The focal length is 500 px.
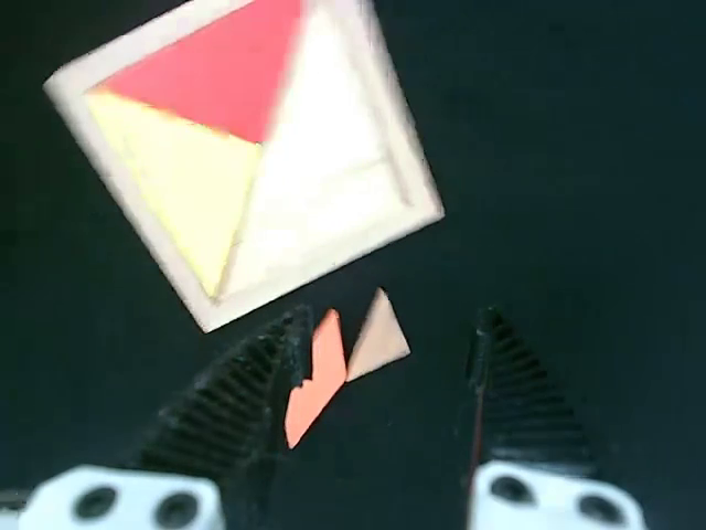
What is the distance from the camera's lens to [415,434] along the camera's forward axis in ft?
0.889

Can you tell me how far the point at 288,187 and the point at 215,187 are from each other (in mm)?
31

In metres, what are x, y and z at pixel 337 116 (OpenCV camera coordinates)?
(-0.004, -0.060, 0.216)

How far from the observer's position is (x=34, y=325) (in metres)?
0.224

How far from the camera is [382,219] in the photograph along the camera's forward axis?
0.760ft

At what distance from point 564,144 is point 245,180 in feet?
0.488

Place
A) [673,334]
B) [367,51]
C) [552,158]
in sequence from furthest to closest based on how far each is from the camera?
[673,334]
[552,158]
[367,51]

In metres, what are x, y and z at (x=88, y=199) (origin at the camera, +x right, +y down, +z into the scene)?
(-0.108, -0.024, 0.212)

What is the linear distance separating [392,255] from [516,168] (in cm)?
7.1

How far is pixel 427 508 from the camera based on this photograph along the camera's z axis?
28.6cm

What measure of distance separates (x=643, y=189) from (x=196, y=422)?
9.59 inches

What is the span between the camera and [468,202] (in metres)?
0.238

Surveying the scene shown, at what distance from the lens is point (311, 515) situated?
0.276 meters

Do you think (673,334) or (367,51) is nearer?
(367,51)

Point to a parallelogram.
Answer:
(314, 382)

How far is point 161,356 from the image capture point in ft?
0.776

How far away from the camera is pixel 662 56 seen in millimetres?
231

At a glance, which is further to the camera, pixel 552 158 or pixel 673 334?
pixel 673 334
